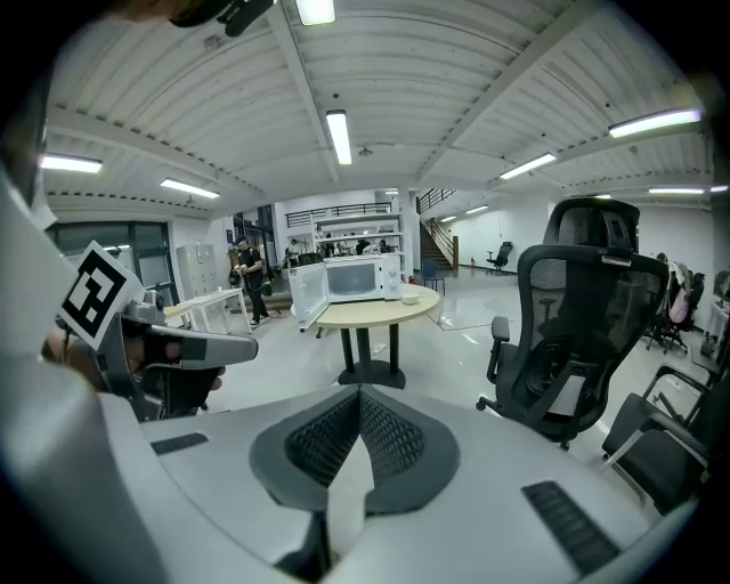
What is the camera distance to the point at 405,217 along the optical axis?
12.722ft

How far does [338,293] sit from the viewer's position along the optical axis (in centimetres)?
107.3

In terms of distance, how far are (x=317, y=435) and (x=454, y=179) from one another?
535.4 cm

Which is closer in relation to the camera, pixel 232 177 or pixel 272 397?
pixel 272 397

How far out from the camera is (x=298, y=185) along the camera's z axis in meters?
3.62

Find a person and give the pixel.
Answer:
(249, 278)

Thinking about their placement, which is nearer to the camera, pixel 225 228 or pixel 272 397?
pixel 272 397

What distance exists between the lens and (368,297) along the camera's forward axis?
1.05 meters

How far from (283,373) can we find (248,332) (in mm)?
1530

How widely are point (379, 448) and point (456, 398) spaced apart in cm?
142.3

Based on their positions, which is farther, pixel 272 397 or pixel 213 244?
pixel 213 244

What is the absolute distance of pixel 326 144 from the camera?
6.580 ft

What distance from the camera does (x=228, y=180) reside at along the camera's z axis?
7.882 ft

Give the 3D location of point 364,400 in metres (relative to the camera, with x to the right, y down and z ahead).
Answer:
(0.002, 0.060, 0.095)

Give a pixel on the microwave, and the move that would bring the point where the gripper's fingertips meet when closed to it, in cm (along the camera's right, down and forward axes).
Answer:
[347,276], offset (-8.0, -20.1, 94.6)

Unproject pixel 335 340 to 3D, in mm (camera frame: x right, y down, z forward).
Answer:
(-333, 523, 2212)

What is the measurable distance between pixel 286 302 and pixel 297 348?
1.87m

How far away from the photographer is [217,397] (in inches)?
47.65

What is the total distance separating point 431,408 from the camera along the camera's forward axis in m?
0.07
